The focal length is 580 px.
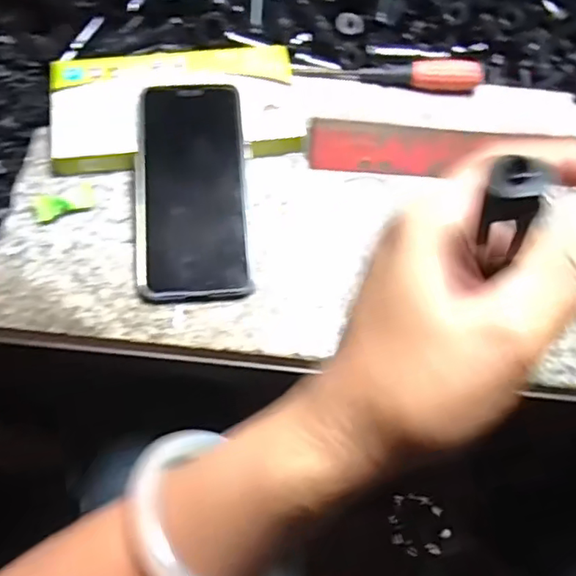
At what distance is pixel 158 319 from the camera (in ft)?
1.209

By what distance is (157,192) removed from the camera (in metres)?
0.389

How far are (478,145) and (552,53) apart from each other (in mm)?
157

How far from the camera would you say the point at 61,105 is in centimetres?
41.8

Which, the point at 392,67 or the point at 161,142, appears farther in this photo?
the point at 392,67

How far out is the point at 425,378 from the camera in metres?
0.159

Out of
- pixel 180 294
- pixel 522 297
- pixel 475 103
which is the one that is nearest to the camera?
pixel 522 297

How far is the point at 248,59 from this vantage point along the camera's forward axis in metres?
0.444

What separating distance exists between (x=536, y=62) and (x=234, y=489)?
18.35 inches

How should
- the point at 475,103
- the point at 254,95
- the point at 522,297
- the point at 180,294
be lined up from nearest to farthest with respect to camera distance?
the point at 522,297
the point at 180,294
the point at 254,95
the point at 475,103

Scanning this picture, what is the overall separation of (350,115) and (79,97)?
0.686 ft

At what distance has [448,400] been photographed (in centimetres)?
15.8

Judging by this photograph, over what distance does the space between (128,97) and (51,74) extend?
6.6cm

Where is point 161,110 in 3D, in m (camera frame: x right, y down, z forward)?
(-0.090, -0.126, 0.410)

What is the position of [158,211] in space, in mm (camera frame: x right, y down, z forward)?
(-86, -51, 385)

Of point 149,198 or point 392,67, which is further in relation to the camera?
point 392,67

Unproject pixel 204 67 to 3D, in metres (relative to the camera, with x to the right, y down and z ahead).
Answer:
(-0.063, -0.167, 0.436)

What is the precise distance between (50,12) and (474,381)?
47.2 cm

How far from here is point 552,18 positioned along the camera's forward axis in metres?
0.480

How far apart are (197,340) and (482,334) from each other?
237 mm

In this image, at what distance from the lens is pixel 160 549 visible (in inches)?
7.33

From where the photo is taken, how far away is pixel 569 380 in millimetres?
365
